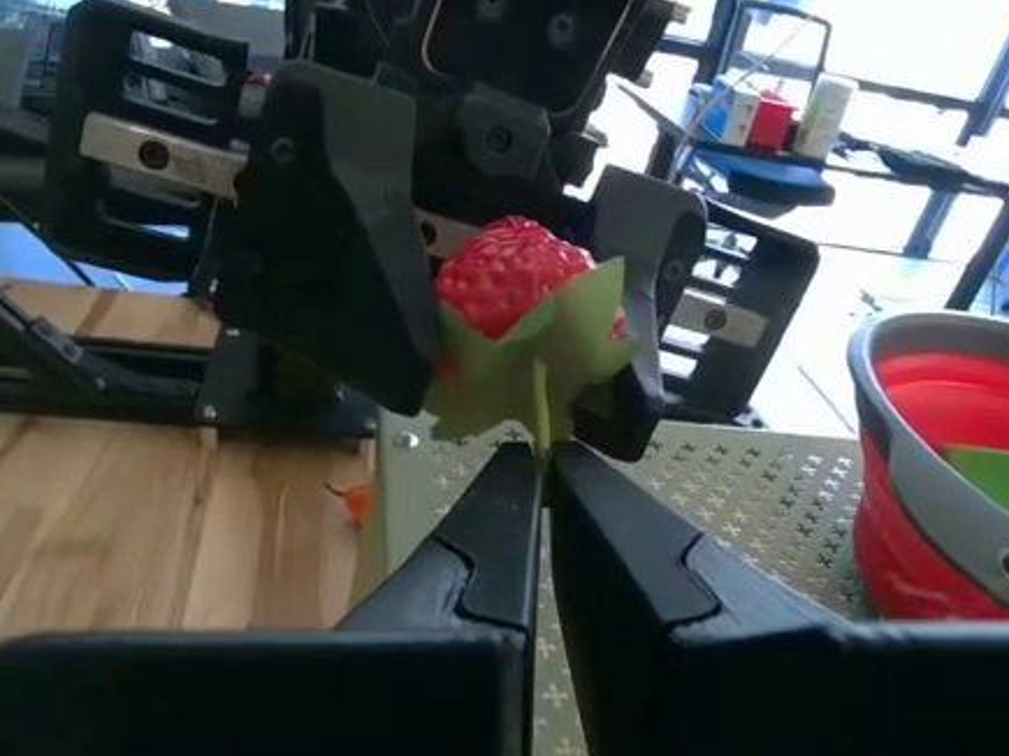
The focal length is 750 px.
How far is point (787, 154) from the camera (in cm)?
213.2
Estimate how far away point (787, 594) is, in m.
0.062
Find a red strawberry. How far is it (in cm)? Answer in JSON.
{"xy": [513, 265], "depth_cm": 11.0}
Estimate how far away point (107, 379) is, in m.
0.498
